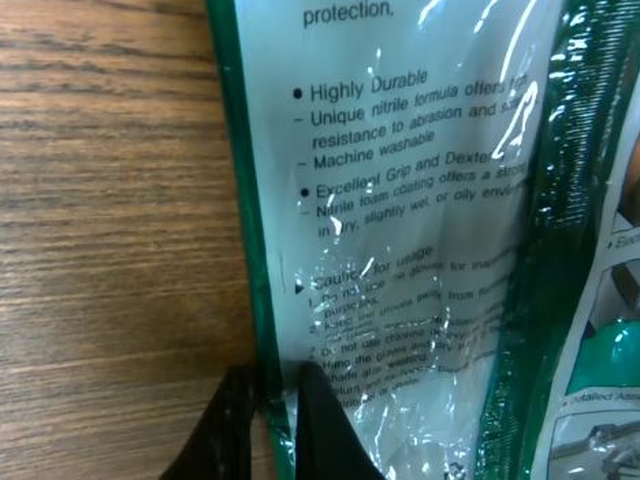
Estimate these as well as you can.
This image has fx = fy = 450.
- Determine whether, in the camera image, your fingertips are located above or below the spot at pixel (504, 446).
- Above
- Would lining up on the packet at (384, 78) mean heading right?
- Yep
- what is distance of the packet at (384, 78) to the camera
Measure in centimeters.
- 7.1 cm
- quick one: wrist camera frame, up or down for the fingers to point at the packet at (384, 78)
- Up
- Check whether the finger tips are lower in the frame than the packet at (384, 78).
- Yep
